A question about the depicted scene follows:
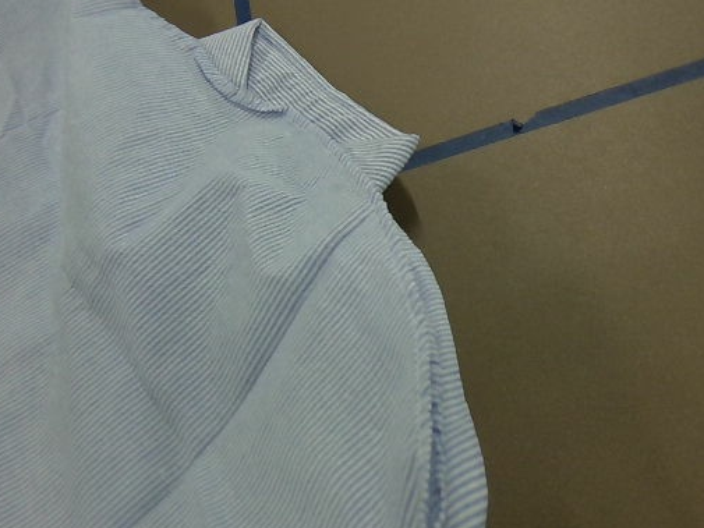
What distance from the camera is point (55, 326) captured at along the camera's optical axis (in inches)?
12.15

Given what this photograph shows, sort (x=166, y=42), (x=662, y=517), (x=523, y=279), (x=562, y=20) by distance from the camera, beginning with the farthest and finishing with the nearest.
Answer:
(x=166, y=42), (x=562, y=20), (x=523, y=279), (x=662, y=517)

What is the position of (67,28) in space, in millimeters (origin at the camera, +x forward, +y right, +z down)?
(387, -167, -138)

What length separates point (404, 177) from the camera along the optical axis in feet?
1.03

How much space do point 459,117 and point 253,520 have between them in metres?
0.21

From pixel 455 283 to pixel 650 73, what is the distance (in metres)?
0.14

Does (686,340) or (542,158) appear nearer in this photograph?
(686,340)

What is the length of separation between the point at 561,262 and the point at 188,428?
0.554 ft

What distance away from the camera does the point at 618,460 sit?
0.23 m

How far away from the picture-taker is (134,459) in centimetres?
26.3

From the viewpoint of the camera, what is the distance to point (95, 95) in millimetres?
351

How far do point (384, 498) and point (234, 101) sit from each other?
22.4 cm

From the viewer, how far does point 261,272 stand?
10.22 inches

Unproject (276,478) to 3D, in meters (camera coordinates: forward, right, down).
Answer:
(0.236, -0.027, 0.078)

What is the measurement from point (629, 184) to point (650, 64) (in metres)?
0.07

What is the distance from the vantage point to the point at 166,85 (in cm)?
34.9

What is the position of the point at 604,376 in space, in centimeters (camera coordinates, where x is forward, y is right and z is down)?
(24.7, 9.9, 4.4)

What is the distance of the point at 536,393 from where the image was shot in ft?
0.83

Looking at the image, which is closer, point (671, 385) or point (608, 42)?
point (671, 385)

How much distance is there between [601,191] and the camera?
0.926 ft

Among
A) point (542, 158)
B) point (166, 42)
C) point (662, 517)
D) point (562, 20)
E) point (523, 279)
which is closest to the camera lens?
point (662, 517)

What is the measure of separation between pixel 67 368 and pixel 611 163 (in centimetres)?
26.1

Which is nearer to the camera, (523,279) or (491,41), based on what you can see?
(523,279)
